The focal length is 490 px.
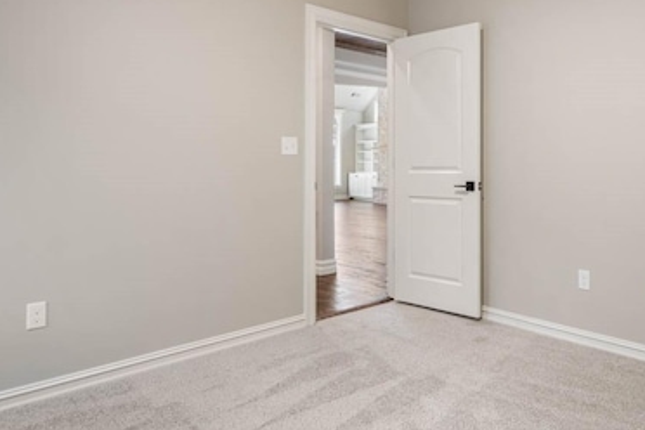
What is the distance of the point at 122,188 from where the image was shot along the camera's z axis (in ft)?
9.16

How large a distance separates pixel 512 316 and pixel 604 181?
115cm

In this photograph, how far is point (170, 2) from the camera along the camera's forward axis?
282cm

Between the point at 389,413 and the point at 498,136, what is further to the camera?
the point at 498,136

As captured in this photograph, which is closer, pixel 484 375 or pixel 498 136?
pixel 484 375

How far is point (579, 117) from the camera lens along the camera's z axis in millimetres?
2766

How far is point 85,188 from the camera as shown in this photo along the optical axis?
2697 millimetres

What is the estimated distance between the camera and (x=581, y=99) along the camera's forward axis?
9.01 ft

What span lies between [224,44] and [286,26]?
1.51 feet

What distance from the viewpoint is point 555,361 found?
105 inches

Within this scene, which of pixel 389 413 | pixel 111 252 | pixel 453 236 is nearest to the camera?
pixel 389 413

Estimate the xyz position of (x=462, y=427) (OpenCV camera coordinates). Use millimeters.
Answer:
(601, 888, 2085)

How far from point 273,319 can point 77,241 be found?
4.09ft

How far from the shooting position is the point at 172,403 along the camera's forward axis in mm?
2548

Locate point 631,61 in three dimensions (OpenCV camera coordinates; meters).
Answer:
(1.79, -0.88, 2.48)

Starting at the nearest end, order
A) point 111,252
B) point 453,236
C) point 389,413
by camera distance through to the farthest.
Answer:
point 389,413
point 111,252
point 453,236

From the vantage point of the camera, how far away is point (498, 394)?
2340 mm

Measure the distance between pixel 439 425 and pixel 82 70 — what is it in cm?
238

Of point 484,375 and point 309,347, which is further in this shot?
point 309,347

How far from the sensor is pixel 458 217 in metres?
3.45

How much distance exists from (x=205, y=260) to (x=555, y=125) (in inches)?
91.4

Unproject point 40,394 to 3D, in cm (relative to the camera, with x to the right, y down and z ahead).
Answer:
(-127, 82, 267)

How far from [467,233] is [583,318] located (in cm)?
94
